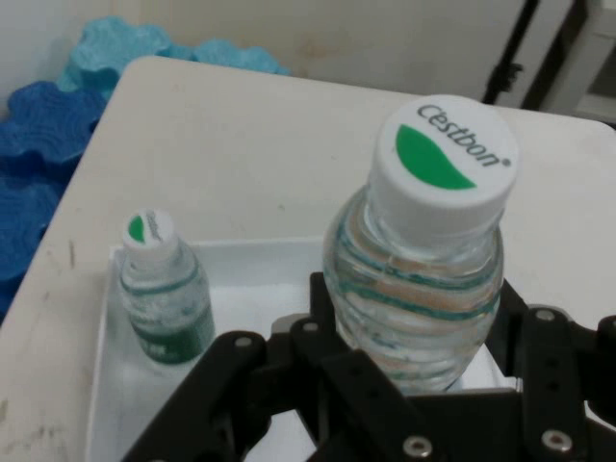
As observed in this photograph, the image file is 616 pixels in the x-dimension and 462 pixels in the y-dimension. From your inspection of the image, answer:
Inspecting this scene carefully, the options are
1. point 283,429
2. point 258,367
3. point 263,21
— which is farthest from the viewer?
point 263,21

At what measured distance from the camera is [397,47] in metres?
1.138

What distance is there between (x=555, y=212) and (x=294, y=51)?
2.160 ft

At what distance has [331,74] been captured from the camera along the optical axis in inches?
46.51

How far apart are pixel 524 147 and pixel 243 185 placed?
33.9cm

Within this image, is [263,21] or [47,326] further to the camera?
[263,21]

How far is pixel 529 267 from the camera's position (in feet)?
1.958

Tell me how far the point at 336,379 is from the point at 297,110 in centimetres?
63.3

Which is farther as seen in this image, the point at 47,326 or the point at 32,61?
the point at 32,61

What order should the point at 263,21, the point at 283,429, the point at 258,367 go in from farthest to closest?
1. the point at 263,21
2. the point at 283,429
3. the point at 258,367

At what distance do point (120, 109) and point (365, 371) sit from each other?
65.4 cm

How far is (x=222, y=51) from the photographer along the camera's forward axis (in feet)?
3.243

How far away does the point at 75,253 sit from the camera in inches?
22.34

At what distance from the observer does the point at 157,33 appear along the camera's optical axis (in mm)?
928

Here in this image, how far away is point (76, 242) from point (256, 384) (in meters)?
0.493

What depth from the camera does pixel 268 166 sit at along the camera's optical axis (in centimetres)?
65.7

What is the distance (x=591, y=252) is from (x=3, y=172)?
658 millimetres

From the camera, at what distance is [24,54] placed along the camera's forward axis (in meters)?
0.790

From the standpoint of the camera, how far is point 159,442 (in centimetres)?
10.3

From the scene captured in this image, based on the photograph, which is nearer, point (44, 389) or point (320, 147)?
point (44, 389)

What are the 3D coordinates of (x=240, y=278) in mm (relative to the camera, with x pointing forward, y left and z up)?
(534, 63, -45)

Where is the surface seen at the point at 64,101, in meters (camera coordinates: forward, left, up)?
(0.754, 0.314, 0.166)

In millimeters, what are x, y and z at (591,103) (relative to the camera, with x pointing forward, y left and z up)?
(1367, -657, 296)
